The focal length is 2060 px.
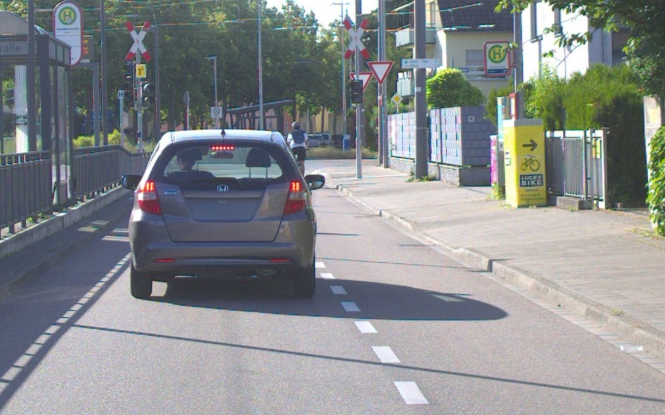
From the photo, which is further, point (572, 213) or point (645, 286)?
point (572, 213)

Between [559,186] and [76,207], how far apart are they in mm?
8664

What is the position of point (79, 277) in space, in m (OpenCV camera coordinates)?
(-2.60, 0.71, 21.06)

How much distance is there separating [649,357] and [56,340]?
4151mm

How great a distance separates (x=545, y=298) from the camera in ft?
61.9

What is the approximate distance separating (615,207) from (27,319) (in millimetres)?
17547

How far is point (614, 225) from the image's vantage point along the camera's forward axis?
28190mm

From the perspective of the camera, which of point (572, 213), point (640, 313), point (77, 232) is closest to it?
point (640, 313)

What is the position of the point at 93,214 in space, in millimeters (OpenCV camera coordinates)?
(-3825, 122, 32886)

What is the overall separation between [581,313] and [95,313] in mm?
4070

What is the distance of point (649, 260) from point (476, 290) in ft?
9.07

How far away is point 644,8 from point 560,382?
1446cm

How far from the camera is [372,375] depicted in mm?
12710

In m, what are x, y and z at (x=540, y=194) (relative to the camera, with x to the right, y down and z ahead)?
(3.55, -0.23, 35.32)

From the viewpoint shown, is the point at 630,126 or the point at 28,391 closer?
the point at 28,391

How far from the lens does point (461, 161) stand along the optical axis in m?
54.6

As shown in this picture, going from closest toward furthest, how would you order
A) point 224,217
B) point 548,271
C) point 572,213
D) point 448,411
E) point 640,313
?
1. point 448,411
2. point 640,313
3. point 224,217
4. point 548,271
5. point 572,213

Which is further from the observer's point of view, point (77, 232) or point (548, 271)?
point (77, 232)

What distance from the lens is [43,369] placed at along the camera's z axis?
42.4 ft

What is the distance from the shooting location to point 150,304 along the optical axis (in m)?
17.9

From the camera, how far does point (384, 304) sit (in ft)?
59.3

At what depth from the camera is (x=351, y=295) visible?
1911 centimetres

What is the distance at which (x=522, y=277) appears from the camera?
70.2 feet
